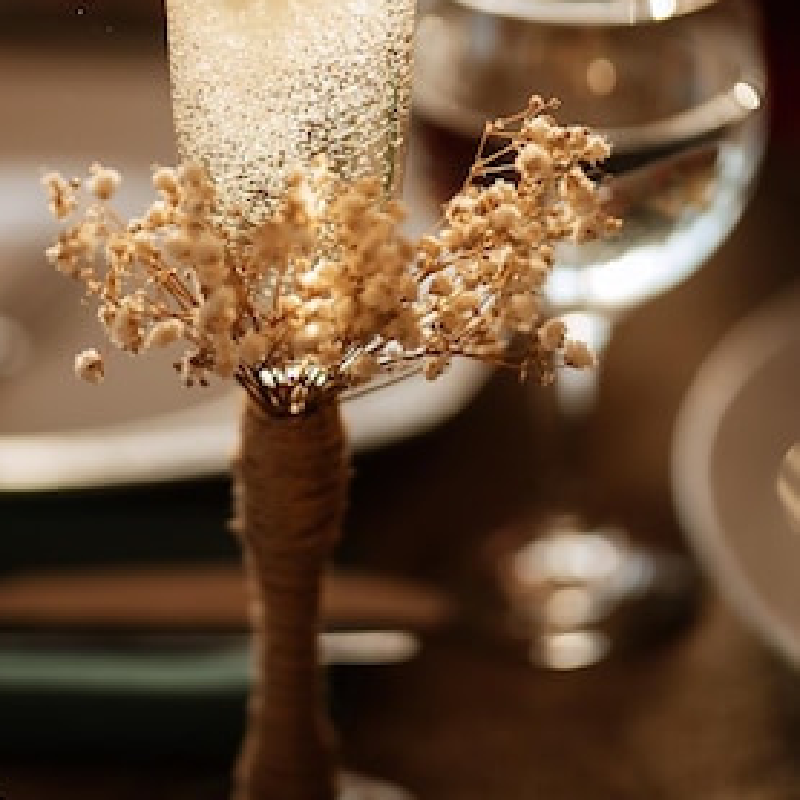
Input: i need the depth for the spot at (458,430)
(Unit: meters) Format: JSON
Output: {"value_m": 0.791}
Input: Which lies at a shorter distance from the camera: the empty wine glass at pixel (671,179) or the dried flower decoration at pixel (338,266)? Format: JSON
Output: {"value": "dried flower decoration"}
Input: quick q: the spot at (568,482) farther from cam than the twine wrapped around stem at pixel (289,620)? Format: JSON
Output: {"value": true}
